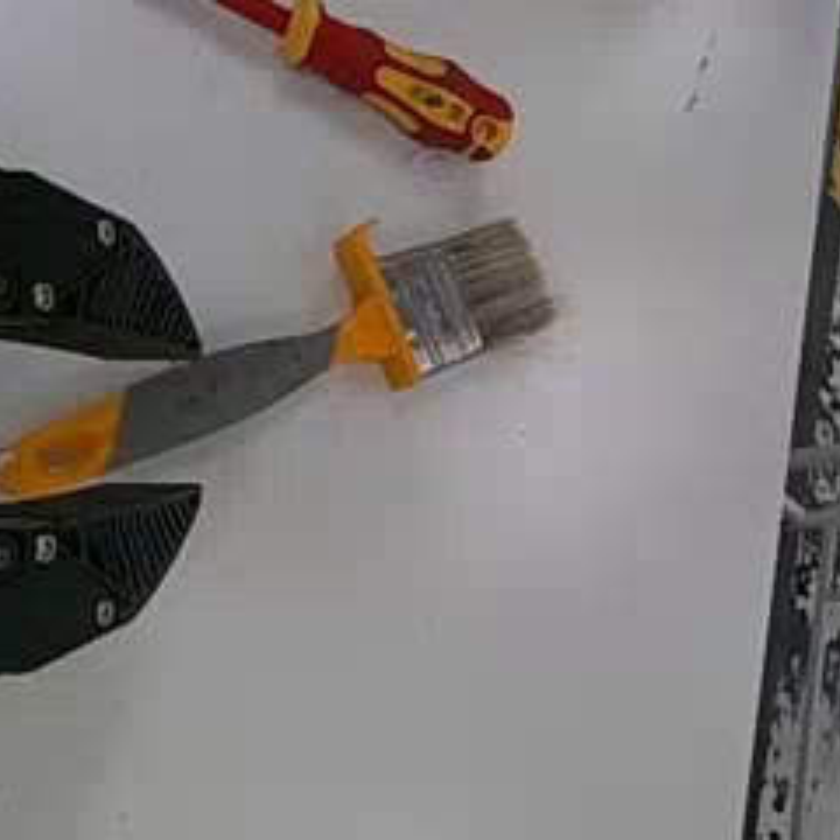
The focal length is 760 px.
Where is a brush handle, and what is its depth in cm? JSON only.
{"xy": [197, 397], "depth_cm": 23.8}
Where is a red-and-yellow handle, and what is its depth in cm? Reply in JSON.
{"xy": [414, 85], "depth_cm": 29.9}
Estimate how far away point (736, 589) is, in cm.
40.4
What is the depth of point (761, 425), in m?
0.445
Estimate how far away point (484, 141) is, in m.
0.320
